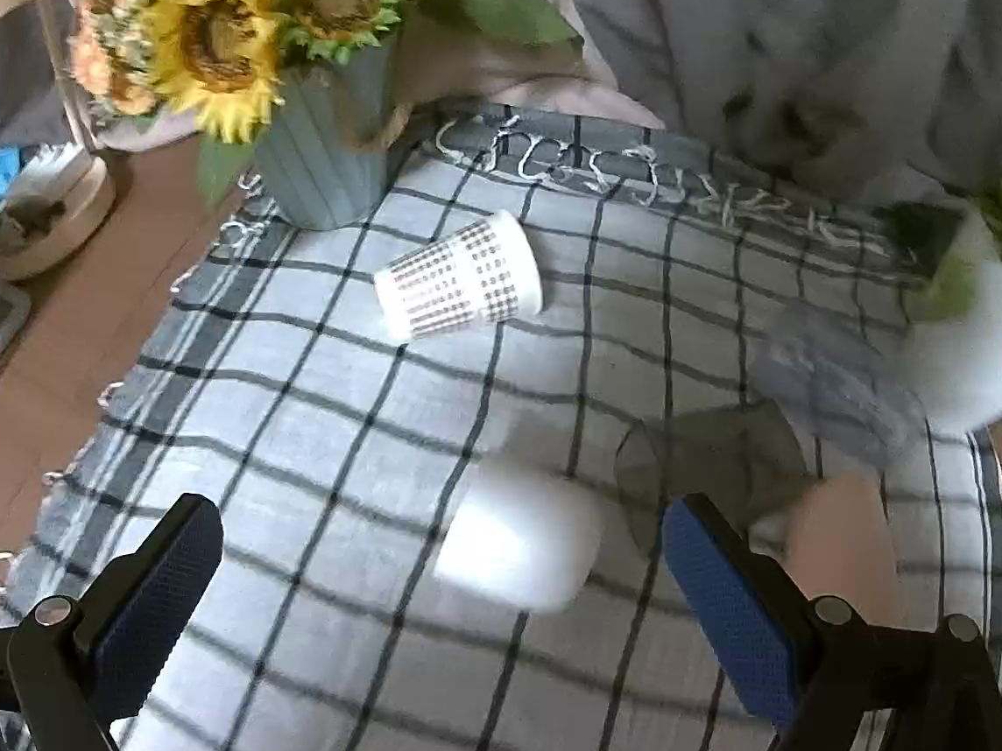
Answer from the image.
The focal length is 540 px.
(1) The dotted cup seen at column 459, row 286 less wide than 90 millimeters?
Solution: yep
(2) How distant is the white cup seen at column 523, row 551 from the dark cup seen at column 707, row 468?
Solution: Approximately 131 millimeters.
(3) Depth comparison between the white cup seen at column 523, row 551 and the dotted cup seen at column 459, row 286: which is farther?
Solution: Looks like the dotted cup.
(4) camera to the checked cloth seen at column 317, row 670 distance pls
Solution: That's 234 millimeters.
